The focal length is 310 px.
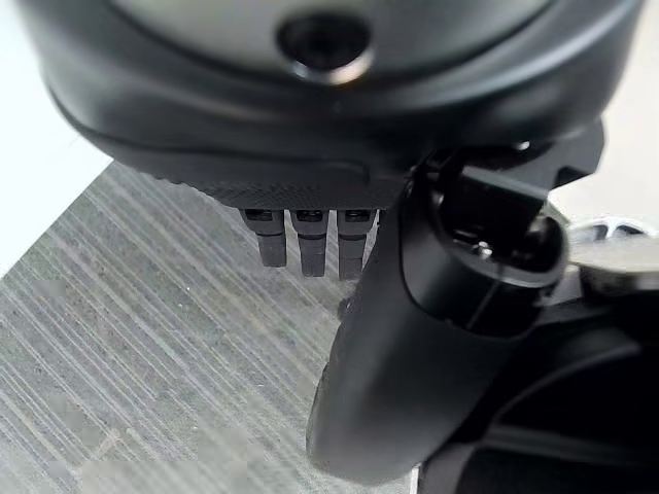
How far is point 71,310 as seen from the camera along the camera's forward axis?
1.854 ft

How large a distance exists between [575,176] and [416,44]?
37mm

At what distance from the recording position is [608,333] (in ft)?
0.24

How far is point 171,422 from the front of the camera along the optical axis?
1.827ft

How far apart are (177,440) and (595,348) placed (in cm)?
66.8

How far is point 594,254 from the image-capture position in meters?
0.10

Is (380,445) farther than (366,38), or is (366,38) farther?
(380,445)

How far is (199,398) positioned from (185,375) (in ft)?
0.16

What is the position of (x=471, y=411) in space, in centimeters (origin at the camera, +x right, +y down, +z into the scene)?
(3.2, 3.8, 7.9)

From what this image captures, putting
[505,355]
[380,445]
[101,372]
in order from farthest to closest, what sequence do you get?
[101,372] > [380,445] > [505,355]

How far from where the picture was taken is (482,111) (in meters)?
0.05

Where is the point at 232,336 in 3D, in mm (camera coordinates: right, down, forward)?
(-203, 136, 567)

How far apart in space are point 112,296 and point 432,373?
666 millimetres

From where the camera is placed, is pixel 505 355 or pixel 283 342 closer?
pixel 505 355

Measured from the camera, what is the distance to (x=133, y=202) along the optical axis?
582 millimetres

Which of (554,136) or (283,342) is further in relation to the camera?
(283,342)

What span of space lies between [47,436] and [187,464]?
0.26 m

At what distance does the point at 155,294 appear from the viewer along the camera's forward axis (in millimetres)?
570

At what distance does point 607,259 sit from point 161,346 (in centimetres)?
64.0

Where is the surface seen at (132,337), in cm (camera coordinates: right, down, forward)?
(-38.0, 13.6, 56.4)

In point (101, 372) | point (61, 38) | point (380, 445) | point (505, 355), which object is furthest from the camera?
point (101, 372)

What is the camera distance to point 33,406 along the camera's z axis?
556mm

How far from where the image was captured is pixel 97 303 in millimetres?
567
